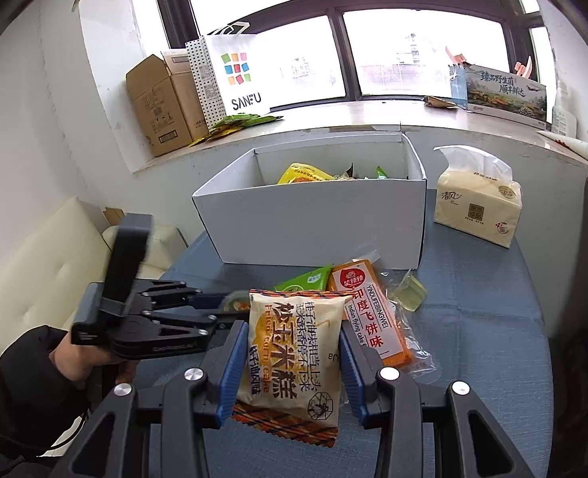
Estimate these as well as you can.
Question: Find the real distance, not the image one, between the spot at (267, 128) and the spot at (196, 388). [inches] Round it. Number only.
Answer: 24

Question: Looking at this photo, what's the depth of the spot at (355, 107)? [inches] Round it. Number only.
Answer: 27

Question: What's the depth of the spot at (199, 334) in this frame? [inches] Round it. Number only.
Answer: 7

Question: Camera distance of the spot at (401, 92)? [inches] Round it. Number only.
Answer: 31

